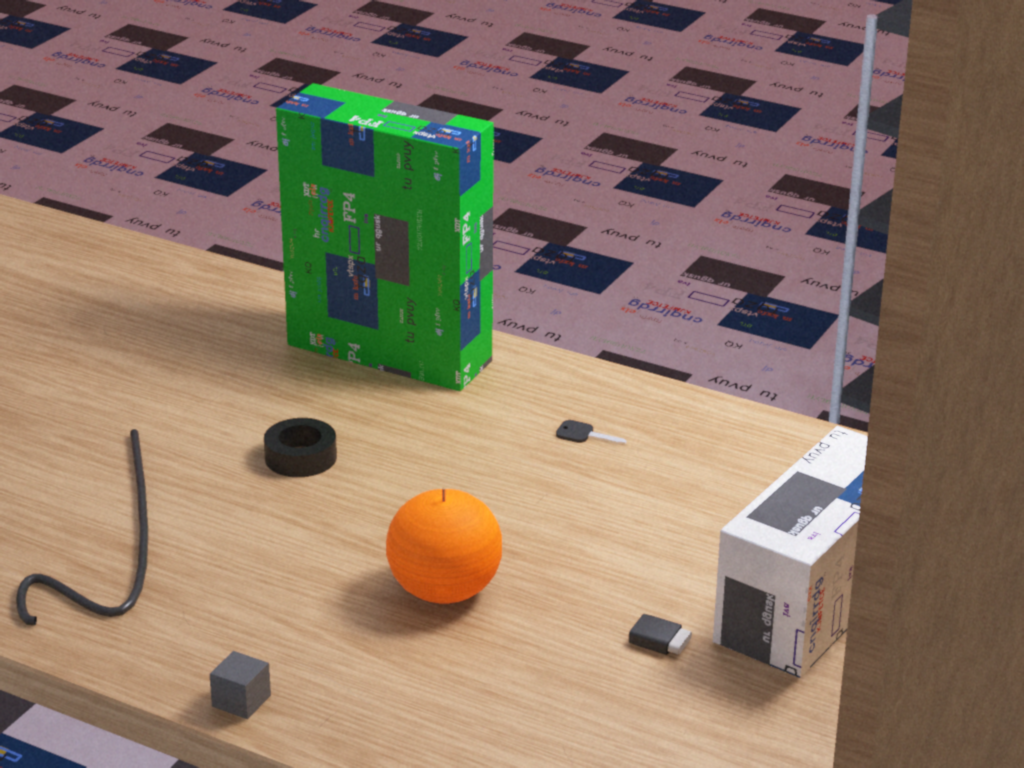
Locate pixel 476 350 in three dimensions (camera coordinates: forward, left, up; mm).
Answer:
(1773, 28, 26)

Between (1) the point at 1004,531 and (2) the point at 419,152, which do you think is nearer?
(1) the point at 1004,531

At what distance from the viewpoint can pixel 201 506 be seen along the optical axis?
5.328 ft

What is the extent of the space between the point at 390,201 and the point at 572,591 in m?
0.356

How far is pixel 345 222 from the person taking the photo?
5.708 ft

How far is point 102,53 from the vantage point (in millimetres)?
4578

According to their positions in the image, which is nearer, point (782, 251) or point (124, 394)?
point (124, 394)

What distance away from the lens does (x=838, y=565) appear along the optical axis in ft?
4.760

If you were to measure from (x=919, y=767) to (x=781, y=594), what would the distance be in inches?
8.45

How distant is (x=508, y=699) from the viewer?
1.436 m

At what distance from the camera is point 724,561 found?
145.2 centimetres

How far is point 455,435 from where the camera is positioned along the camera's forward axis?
5.610ft

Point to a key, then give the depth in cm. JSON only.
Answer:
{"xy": [582, 433], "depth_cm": 170.8}

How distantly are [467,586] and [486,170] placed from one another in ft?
1.206

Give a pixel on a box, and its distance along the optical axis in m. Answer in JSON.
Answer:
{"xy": [793, 559], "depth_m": 1.417}

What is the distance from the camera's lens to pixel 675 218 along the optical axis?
394.9 centimetres

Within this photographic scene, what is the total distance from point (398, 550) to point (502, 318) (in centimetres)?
215.0

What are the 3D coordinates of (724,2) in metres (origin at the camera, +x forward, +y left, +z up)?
(4.852, -0.460, 0.825)
